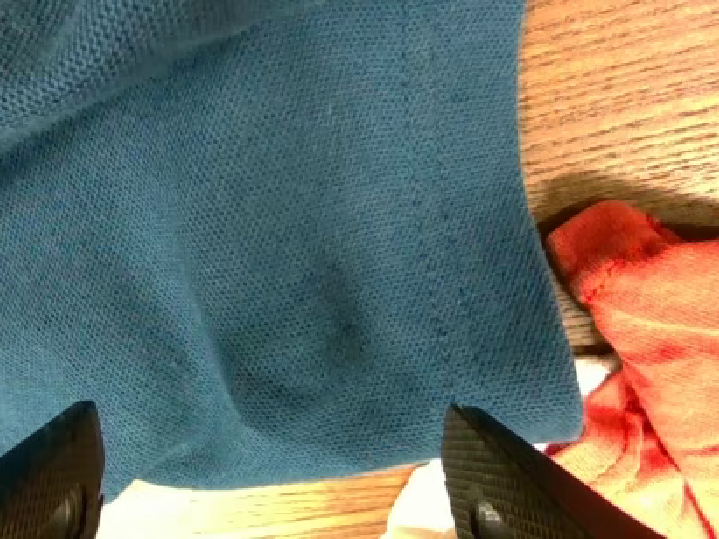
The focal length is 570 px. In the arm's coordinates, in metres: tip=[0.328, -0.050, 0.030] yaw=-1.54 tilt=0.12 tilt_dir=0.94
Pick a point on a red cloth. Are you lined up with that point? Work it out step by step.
Red cloth: pixel (712, 450)
Spot straight below the gripper: (296, 346)
Gap right in the image ≈ 0.087 m
Gap up in the image ≈ -0.020 m
Image right, in the arm's axes = (cos(yaw), sin(yaw)) = (cos(-1.54), sin(-1.54)) = (0.031, -1.000)
Image up, in the arm's axes = (-sin(yaw), cos(yaw)) = (1.000, 0.031)
Move = gap right · image right + gap up · image up = 0.087 · (0.031, -1.000) + (-0.020) · (1.000, 0.031) = (-0.017, -0.088) m
Target = tip + move = (0.328, -0.050) + (-0.017, -0.088) = (0.311, -0.138) m
Length of the move = √((-0.017)² + (-0.088)²) = 0.090 m
Lined up (within 0.02 m)? 0.090 ≥ 0.02, so no
